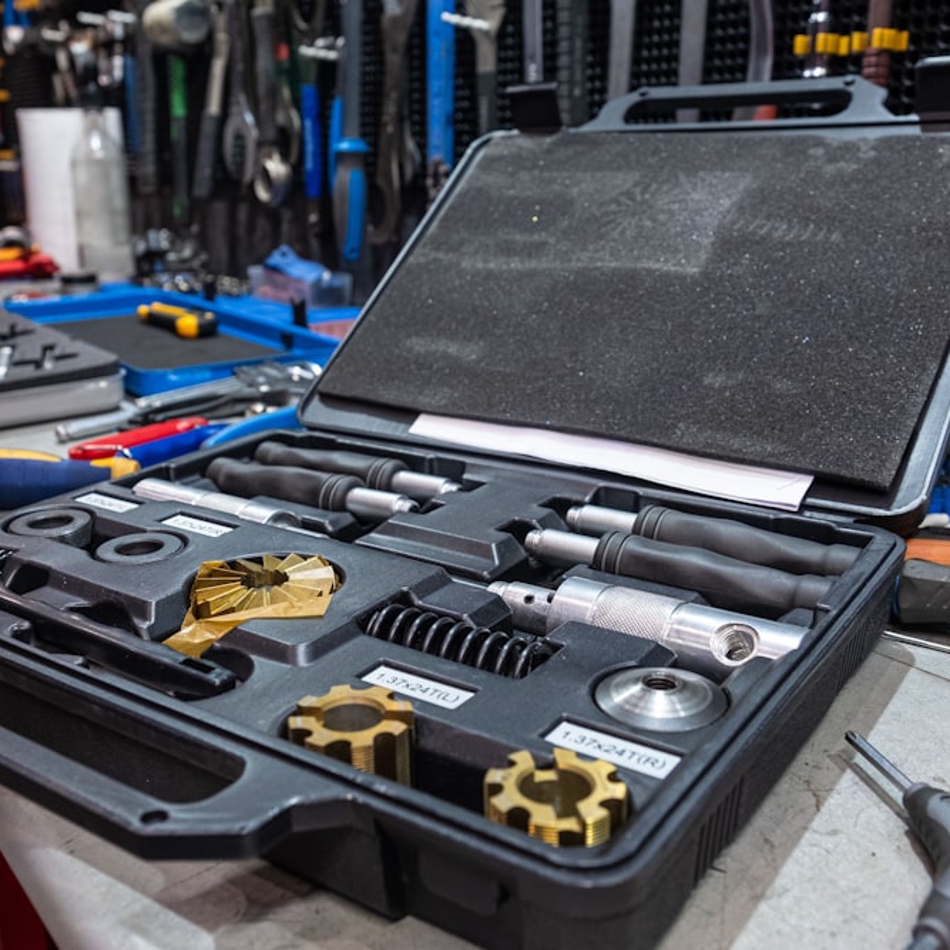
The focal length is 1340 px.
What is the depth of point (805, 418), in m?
0.64
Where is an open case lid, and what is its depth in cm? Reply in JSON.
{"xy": [705, 288], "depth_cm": 70.9}
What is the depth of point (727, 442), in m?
0.65
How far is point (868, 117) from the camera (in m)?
0.74
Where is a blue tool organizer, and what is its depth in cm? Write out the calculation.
Location: (228, 315)
Edge pixels: (6, 306), (336, 343)
Apparent size = sqrt((336 - 6)^2 + (343 - 306)^2) = 332 px
True size ≈ 27.4 cm
Depth = focal length * true size / apparent size = 1340 * 27.4 / 332 = 110.6 cm
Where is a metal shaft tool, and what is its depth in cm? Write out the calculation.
Location: (653, 623)
Edge pixels: (487, 588), (795, 648)
Apparent size = sqrt((795 - 487)^2 + (648 - 588)^2) = 314 px
True size ≈ 12.5 cm
Depth = focal length * true size / apparent size = 1340 * 12.5 / 314 = 53.3 cm
